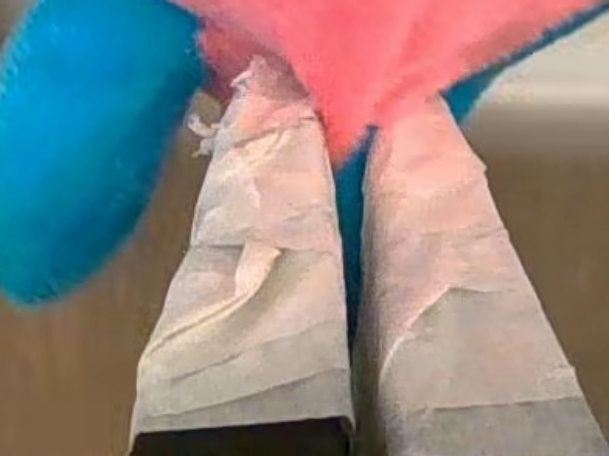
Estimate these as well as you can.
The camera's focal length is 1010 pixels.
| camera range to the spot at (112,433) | 28.3 inches |
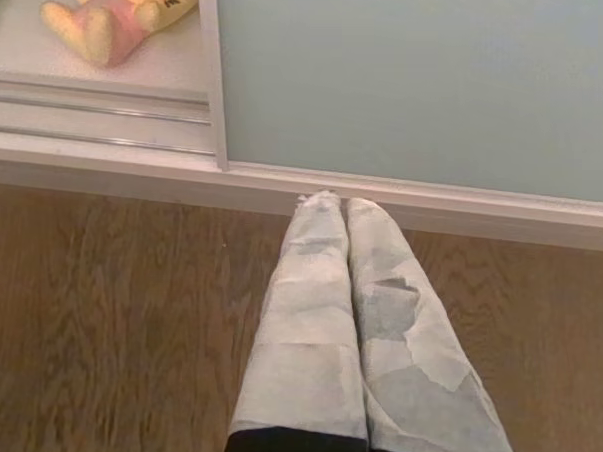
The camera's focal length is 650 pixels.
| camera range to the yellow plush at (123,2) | 27.3 inches |
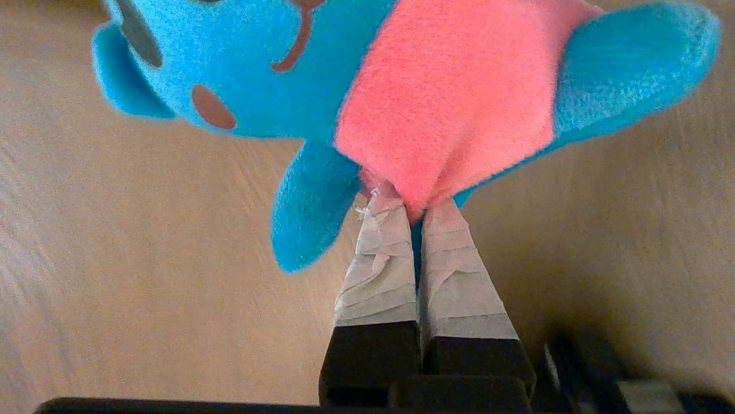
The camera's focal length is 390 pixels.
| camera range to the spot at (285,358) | 26.5 inches |
